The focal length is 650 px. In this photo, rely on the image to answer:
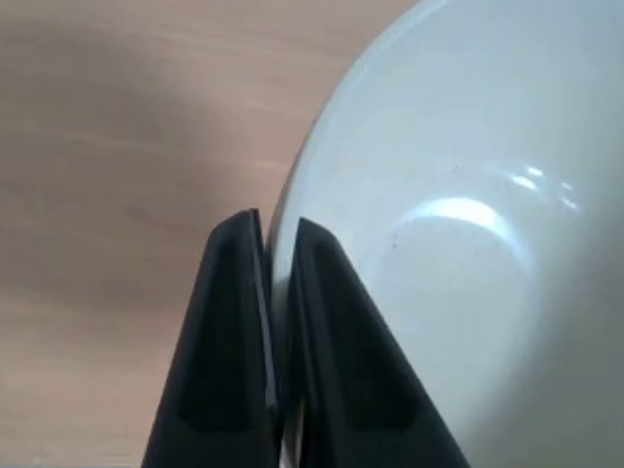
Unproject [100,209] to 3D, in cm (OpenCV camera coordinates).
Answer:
(-8.2, -1.0, 24.2)

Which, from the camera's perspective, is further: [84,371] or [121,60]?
[121,60]

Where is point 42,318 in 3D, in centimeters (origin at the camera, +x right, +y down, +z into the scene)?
(-9.4, 2.9, 21.4)

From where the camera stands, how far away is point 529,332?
0.604 feet

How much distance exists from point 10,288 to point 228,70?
0.478 ft

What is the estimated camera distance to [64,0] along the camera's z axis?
278 mm

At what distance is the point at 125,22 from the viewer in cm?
28.8

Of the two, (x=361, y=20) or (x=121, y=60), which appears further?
(x=361, y=20)

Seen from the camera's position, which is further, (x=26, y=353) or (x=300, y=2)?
(x=300, y=2)

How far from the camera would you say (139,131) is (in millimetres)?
265

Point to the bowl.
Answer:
[583,280]

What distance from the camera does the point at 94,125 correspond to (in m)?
0.26

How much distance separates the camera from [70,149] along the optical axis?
0.25m

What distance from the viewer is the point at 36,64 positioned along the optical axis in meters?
0.26

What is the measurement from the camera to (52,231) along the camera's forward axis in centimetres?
22.9

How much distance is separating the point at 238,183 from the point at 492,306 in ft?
0.43

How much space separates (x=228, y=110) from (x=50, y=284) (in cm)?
11.6

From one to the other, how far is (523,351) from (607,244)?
36mm
